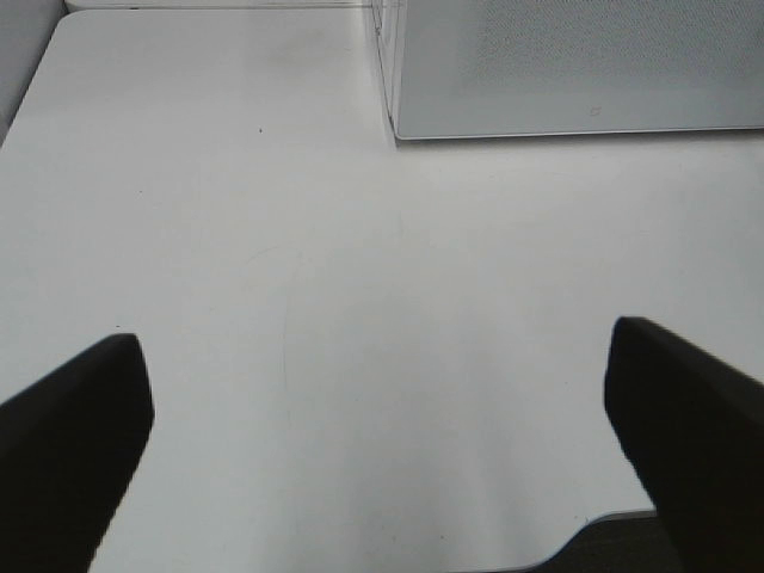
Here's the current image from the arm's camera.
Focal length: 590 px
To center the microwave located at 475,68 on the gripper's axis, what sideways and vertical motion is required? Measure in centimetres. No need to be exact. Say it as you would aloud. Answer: right: nine centimetres; up: five centimetres
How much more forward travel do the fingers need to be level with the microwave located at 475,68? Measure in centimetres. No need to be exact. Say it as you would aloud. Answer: forty-two centimetres
